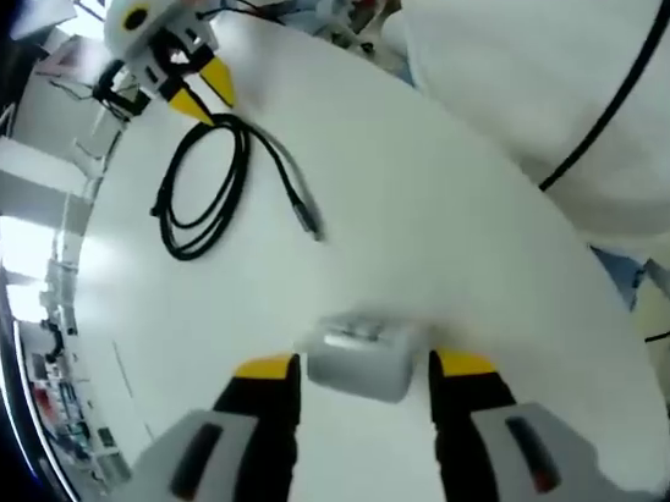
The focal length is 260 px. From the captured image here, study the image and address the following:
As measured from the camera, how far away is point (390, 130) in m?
0.148

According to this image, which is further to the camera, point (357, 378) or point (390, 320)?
point (390, 320)

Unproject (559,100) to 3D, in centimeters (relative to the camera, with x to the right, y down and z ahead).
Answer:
(11.8, -7.9, 7.9)

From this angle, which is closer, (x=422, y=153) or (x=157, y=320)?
(x=422, y=153)

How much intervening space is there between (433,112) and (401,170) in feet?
0.150

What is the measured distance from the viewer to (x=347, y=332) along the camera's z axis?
0.111 meters

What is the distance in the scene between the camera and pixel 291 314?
16.3cm

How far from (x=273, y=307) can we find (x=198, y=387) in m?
0.138

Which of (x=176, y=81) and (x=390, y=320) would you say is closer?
(x=390, y=320)

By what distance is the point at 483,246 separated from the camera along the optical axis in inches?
4.68

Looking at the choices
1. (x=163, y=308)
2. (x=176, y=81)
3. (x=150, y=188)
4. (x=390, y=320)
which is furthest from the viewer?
(x=150, y=188)

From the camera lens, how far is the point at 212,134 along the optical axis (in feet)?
0.756

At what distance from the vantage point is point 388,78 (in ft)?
0.502

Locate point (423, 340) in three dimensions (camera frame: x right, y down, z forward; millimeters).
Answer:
(47, 49, 127)

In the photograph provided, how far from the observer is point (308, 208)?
16.6 centimetres

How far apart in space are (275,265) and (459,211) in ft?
0.395

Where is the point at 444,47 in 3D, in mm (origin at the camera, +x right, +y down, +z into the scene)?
(74, -145, 127)

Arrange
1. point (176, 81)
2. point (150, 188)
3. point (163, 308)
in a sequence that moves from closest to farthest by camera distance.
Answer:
1. point (176, 81)
2. point (163, 308)
3. point (150, 188)

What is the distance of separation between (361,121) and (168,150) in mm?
279

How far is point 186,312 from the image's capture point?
0.703 ft

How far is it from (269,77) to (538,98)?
23.2 cm

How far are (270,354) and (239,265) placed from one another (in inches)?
2.76

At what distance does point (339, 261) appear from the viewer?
153 millimetres
